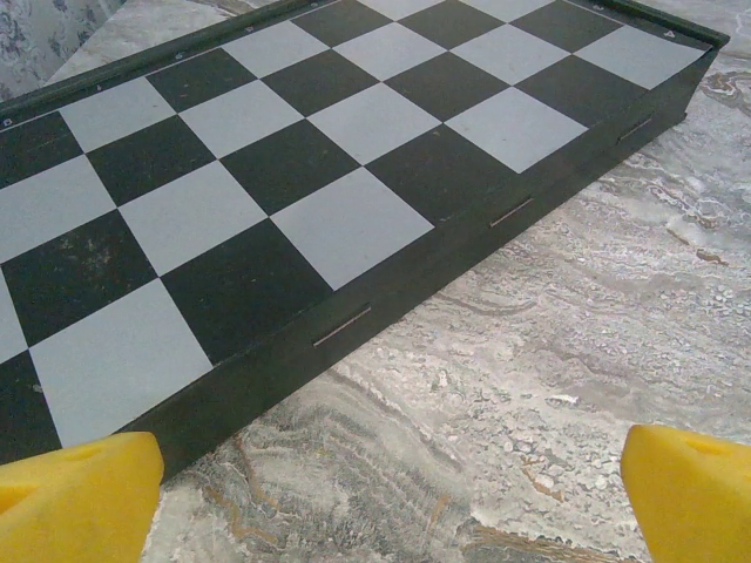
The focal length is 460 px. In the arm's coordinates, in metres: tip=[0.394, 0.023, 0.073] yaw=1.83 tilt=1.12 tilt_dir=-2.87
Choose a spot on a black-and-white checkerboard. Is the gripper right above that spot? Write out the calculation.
Black-and-white checkerboard: pixel (200, 199)
Going straight down, the gripper lands at: (392, 517)
Offset right in the picture: about -0.067 m
Offset up in the picture: about 0.095 m
Picture right, in the arm's axes = (cos(yaw), sin(yaw)) = (cos(1.83), sin(1.83)) = (-0.256, 0.967)
Picture up, in the arm's axes = (-sin(yaw), cos(yaw)) = (-0.967, -0.256)
Move = offset right * picture right + offset up * picture up = -0.067 * (-0.256, 0.967) + 0.095 * (-0.967, -0.256) = (-0.075, -0.089) m
Goal = tip + move = (0.394, 0.023) + (-0.075, -0.089) = (0.319, -0.066) m
Distance to move = sqrt((-0.075)^2 + (-0.089)^2) = 0.116 m
Lined up (within 0.02 m)? 0.116 >= 0.02, so no
